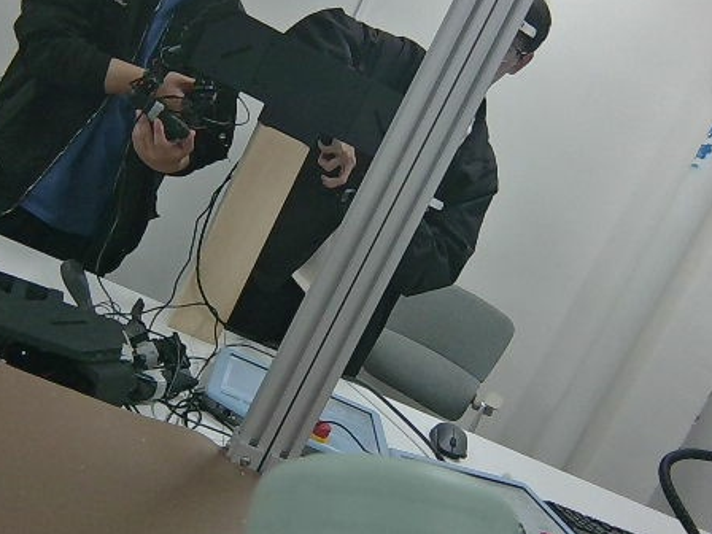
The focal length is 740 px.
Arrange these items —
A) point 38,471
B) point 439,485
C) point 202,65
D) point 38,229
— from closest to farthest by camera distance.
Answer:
1. point 439,485
2. point 38,471
3. point 202,65
4. point 38,229

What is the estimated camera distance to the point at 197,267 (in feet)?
4.218

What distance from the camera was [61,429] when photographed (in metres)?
0.629

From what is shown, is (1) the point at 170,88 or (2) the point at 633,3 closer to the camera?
(1) the point at 170,88

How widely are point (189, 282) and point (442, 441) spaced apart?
54.3 centimetres

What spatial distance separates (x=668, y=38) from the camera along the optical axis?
2.668m

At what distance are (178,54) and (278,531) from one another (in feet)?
3.801

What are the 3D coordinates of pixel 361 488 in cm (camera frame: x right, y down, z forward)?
(0.1, 4.8, 16.3)

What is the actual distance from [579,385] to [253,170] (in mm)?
1829

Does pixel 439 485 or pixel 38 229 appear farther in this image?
pixel 38 229

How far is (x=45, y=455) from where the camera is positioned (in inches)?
23.00

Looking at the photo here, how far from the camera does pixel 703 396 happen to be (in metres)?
2.340

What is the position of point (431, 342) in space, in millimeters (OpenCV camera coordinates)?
(265, 265, 2654)

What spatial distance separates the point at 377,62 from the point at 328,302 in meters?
1.001

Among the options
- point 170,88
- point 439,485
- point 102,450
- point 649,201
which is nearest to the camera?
point 439,485

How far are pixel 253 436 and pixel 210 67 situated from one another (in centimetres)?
70.7

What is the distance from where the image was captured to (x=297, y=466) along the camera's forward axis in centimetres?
17.7

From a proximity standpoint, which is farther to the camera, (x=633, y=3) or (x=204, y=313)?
(x=633, y=3)

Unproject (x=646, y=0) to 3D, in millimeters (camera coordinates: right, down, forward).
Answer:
(1022, -941, 2625)

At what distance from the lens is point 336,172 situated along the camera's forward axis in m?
1.462

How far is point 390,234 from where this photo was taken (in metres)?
0.691

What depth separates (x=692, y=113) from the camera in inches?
108.10

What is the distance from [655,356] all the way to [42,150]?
79.94 inches
